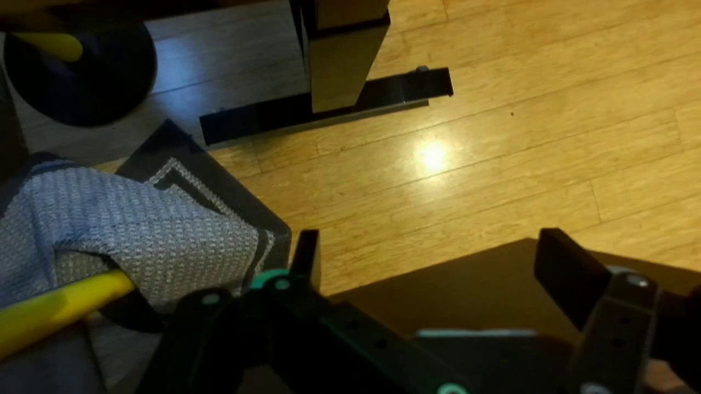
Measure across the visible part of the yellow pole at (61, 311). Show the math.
Actual size ≈ 6.1 cm
Endpoints: (51, 292), (68, 324)
Size in pixels = √((68 − 51)² + (324 − 292)²) = 36 px
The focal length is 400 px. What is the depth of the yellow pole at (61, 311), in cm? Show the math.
Depth = focal length × actual size / size in pixels = 400 × 6.1 / 36 = 67.8 cm
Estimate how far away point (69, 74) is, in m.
1.073
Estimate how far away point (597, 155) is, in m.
1.220
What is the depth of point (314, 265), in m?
0.134
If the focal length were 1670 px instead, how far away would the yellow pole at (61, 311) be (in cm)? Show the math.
Depth = focal length × actual size / size in pixels = 1670 × 6.1 / 36 = 283.0 cm
